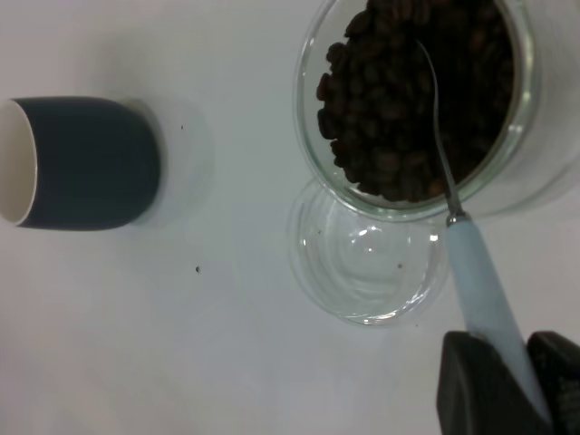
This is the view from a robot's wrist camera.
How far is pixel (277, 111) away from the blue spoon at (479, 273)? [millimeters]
Approximately 211 mm
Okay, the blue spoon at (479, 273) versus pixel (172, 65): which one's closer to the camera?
The blue spoon at (479, 273)
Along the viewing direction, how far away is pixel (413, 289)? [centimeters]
Approximately 27.7 cm
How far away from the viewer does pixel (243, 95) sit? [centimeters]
Approximately 34.6 cm
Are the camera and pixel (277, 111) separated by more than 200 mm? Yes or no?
Yes
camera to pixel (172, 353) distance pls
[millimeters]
Approximately 413 mm
